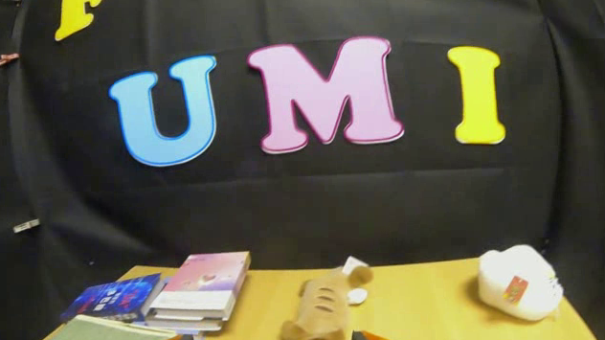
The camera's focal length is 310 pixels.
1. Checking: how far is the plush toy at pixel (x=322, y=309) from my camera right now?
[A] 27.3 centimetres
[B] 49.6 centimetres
B
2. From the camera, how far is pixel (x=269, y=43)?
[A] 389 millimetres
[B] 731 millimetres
B
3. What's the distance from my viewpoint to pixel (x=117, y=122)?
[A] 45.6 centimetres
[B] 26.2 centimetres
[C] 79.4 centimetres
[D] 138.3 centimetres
C
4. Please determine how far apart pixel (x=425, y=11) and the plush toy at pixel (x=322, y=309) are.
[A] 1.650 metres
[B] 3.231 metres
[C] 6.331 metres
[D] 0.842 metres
D
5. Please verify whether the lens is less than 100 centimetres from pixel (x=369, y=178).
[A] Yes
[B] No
A
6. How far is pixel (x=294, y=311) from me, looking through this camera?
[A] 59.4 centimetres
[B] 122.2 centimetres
A
